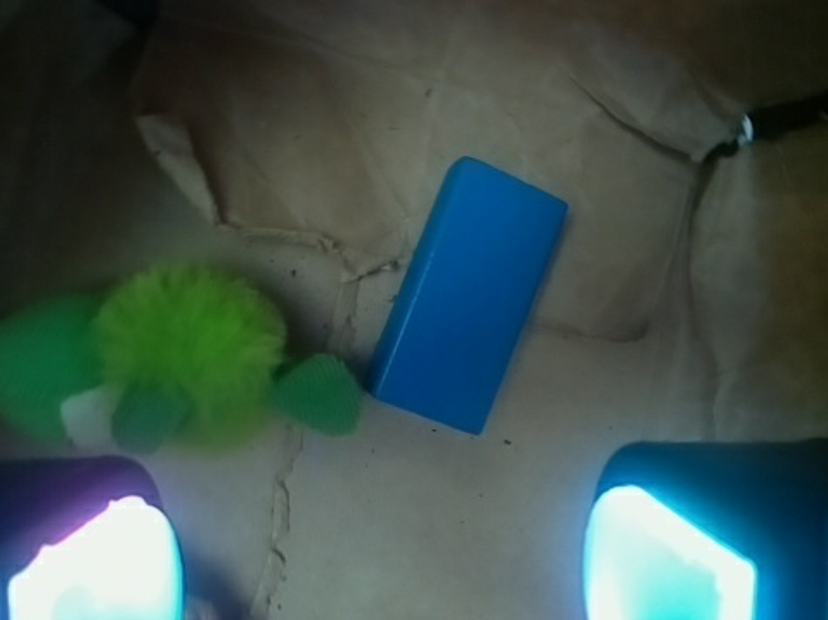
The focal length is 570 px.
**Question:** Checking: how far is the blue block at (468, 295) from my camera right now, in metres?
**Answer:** 0.136 m

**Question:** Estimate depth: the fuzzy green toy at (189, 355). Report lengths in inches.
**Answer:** 4.3 in

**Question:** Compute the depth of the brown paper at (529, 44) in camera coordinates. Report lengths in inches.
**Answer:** 5.9 in

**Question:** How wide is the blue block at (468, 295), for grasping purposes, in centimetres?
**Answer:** 3.1 cm

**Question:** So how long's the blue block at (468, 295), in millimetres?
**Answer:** 61 mm

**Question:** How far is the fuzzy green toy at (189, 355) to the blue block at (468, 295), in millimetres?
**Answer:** 65 mm

